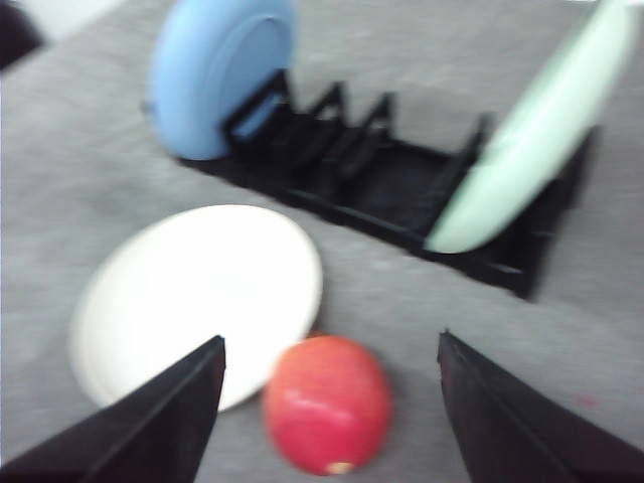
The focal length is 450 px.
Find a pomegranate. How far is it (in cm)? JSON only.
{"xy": [328, 403], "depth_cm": 25.2}
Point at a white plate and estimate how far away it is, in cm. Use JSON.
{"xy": [190, 303], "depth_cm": 39.9}
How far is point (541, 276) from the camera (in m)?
0.355
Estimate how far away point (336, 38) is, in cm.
64.4
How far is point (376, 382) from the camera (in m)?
0.272
